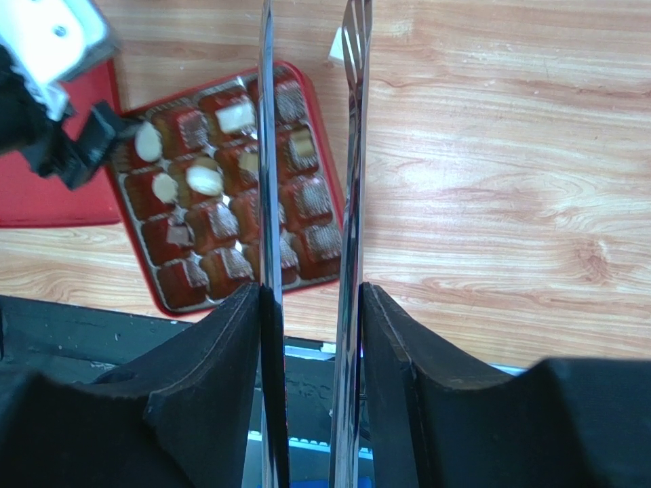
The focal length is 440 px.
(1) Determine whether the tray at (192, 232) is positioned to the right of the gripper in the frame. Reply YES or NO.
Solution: NO
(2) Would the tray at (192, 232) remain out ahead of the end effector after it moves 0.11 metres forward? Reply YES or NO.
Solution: YES
